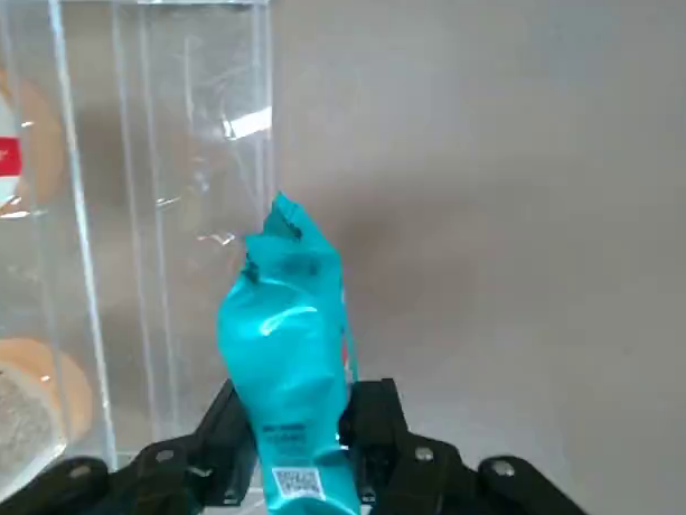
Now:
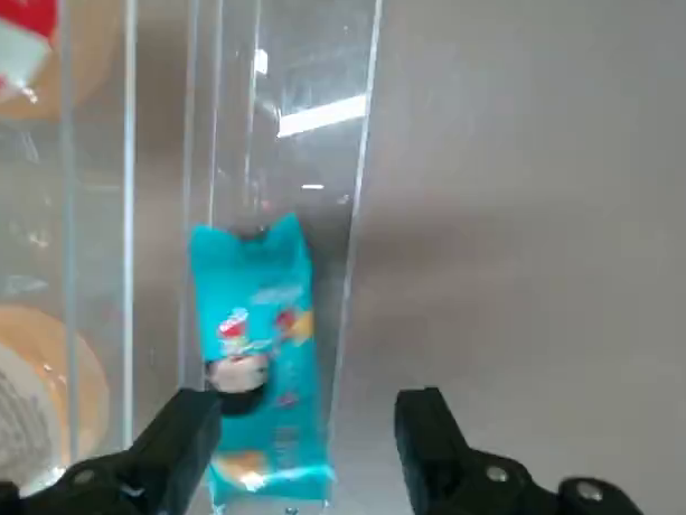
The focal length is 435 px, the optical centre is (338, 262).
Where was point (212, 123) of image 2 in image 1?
[146, 182]
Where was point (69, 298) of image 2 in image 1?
[53, 325]
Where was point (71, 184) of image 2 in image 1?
[42, 238]
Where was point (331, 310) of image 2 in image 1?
hidden
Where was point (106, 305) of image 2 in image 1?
[83, 327]
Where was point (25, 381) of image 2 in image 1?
[29, 389]
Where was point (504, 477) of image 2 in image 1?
on the gripper
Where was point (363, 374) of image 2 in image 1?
hidden
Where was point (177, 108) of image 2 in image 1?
[117, 173]
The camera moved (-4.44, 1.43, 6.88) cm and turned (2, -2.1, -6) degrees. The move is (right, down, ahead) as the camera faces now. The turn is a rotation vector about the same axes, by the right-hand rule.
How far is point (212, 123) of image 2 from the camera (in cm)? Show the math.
Same point in image 1: (146, 182)
Lens distortion: small
Corrected for the turn = (146, 182) rotated by (-2, 2.1, 6) degrees = (174, 180)
Disparity in y = 180 - 123 = 57 px
Pixels from centre = 180 - 262 = -82 px
Depth = (focal length * move down - pixels from centre * move ahead) / disparity = (435 * 1.43 - (-82) * 6.88) / 57 = (622.05 - (-564.16)) / 57 = 1186.21 / 57 = 20.8 cm
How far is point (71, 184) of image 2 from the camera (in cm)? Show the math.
Same point in image 1: (42, 238)
Lens distortion: small
Corrected for the turn = (42, 238) rotated by (-2, 2.1, 6) degrees = (69, 224)
Disparity in y = 224 - 184 = 40 px
Pixels from centre = 224 - 262 = -38 px
Depth = (focal length * move down - pixels from centre * move ahead) / disparity = (435 * 1.43 - (-38) * 6.88) / 40 = (622.05 - (-261.44)) / 40 = 883.49 / 40 = 22.1 cm
